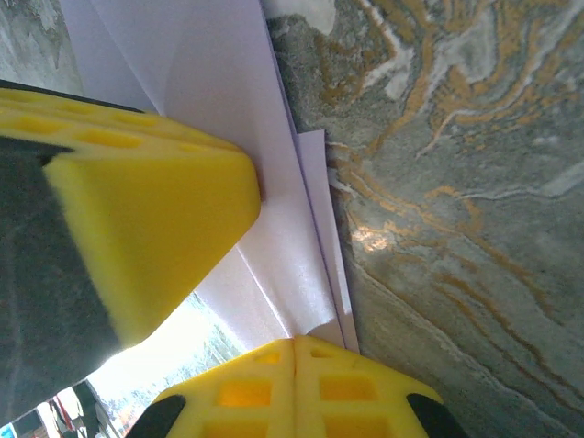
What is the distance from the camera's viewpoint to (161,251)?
0.205ft

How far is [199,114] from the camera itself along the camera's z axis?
91 mm

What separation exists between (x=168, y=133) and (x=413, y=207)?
0.180 ft

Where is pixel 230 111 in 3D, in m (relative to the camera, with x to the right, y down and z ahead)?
(-0.014, -0.025, 0.083)

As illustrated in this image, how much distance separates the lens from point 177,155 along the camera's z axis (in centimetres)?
6.4

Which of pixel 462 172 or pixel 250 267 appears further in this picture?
pixel 250 267

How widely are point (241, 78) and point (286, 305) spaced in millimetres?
56

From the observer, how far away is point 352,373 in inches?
2.80

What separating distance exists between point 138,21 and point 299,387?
103 mm

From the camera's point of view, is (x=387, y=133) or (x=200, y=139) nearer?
(x=387, y=133)

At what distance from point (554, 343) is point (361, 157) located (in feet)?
0.139

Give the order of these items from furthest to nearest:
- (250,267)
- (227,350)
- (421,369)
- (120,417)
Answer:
(120,417) > (227,350) > (250,267) > (421,369)

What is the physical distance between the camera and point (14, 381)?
57mm

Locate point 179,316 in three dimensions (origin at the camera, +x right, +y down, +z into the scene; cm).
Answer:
(-4.4, 3.8, 13.9)

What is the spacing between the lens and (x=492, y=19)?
48mm

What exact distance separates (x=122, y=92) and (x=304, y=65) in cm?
7.6

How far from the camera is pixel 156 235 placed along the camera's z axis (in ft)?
0.201

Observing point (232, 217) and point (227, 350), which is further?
point (227, 350)

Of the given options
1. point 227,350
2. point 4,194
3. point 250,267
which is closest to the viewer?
point 4,194

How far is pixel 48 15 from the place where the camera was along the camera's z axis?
0.145 m

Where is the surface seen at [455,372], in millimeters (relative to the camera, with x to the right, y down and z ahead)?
(30, 28, 66)

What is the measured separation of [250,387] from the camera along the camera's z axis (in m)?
0.071
